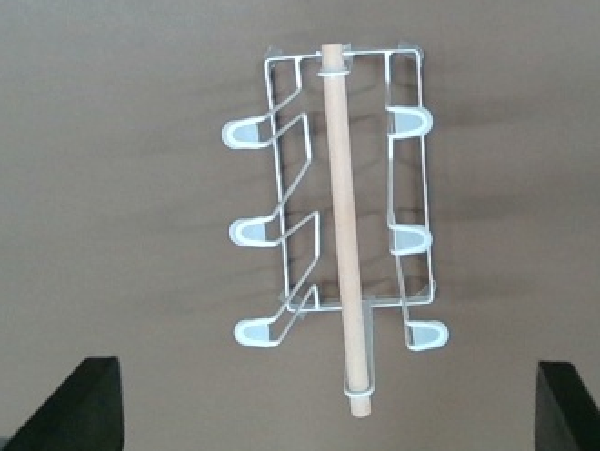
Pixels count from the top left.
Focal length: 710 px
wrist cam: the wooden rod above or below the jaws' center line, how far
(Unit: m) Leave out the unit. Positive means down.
-0.090

